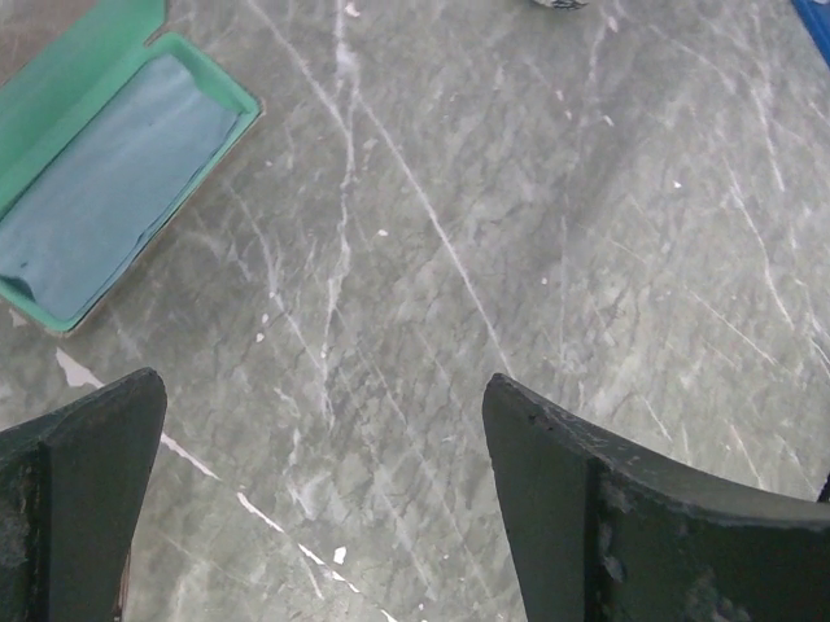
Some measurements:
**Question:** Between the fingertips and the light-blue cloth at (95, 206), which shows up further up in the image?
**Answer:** The light-blue cloth at (95, 206)

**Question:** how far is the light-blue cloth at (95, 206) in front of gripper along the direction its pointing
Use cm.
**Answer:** Roughly 13.2cm

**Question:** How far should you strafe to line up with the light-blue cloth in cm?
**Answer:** Left: 11.7cm

